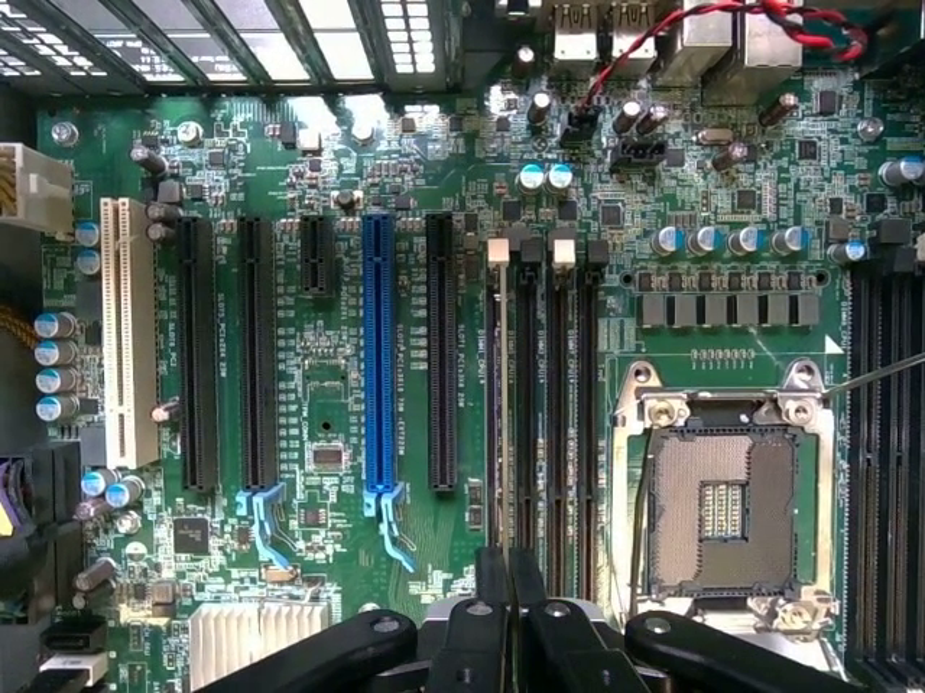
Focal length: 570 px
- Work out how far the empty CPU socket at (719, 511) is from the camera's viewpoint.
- About 19 centimetres
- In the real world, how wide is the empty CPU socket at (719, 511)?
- About 5 centimetres
